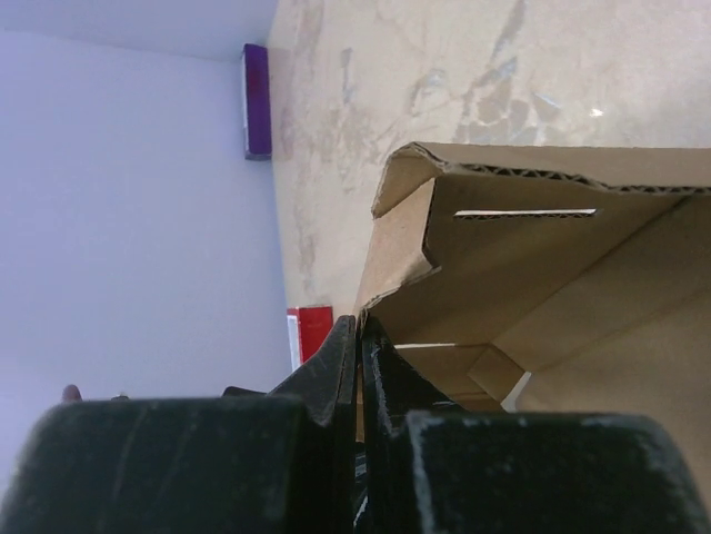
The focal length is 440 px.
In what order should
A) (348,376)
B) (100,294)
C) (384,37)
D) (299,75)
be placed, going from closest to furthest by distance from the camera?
(348,376) → (384,37) → (299,75) → (100,294)

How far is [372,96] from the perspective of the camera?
388mm

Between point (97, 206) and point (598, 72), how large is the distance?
718mm

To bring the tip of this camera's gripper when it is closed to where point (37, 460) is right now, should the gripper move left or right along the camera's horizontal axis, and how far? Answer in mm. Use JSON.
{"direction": "left", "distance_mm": 22}

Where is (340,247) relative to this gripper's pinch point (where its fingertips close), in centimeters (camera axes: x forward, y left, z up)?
(33.7, 2.5, 4.7)

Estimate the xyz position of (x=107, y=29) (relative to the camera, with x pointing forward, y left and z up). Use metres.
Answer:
(0.690, 0.411, 0.390)

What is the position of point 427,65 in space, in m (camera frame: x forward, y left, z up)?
(0.306, -0.044, 0.147)

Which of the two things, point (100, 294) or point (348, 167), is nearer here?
point (348, 167)

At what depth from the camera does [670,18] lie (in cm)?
16.0

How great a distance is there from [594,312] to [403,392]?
121 mm

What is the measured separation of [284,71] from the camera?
65.1cm

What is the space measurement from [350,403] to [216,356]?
0.687 meters

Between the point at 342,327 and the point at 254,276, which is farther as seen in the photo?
the point at 254,276

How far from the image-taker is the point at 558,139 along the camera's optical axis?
210mm

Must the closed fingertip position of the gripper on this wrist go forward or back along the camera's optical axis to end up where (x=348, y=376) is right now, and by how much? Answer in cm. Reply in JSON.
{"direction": "back", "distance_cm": 5.7}

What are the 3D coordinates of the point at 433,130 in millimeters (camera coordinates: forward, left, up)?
(306, -49, 100)

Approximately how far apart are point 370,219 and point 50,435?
1.258 ft

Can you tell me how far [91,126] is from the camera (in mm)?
695

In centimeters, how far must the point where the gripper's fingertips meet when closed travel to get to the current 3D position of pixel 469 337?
6.9

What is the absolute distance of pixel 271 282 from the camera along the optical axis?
0.766m

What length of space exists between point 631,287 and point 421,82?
22.1 cm

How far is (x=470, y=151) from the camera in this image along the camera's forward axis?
10.2 centimetres

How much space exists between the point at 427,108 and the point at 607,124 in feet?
0.489

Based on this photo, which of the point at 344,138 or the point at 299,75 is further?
the point at 299,75

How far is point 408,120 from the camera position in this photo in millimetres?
336

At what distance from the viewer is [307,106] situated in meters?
0.562

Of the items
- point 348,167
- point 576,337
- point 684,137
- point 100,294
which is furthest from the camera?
point 100,294
